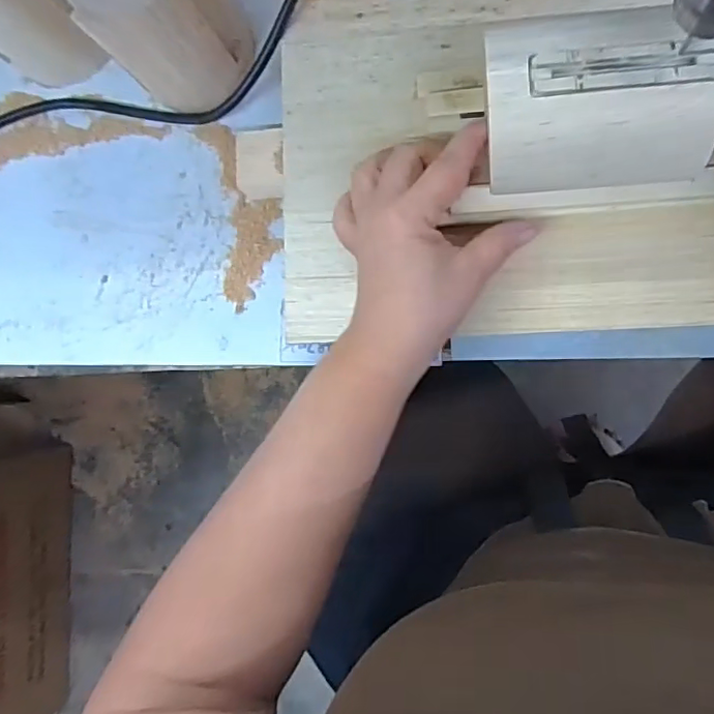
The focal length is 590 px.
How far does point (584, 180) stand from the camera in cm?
26.2

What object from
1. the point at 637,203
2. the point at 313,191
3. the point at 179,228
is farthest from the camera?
the point at 179,228

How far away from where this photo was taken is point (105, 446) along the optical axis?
1.168 m

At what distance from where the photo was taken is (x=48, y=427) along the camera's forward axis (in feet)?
3.872

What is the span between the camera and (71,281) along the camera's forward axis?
16.14 inches

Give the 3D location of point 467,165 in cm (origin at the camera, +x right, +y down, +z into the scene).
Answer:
(5.4, -9.3, 27.5)

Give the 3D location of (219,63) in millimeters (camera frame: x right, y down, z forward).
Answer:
(-83, -183, 366)

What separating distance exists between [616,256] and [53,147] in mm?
378

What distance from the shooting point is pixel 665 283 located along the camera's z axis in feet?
1.015

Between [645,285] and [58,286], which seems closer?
[645,285]

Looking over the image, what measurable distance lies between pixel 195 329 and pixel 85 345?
0.077 meters

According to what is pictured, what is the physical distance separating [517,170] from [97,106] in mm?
305

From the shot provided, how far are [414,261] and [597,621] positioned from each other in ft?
0.536

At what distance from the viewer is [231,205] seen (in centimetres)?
39.5

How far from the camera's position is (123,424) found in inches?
45.77

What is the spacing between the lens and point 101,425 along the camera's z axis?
1.173m

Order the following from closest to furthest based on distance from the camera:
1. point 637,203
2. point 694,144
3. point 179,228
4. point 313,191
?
point 694,144, point 637,203, point 313,191, point 179,228

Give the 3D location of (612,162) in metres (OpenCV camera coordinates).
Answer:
(0.117, -0.090, 0.254)

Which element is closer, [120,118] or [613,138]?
[613,138]

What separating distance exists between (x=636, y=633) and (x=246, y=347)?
27.3 centimetres

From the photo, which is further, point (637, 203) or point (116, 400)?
point (116, 400)

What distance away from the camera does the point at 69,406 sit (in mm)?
1182

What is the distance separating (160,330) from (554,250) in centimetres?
25.6
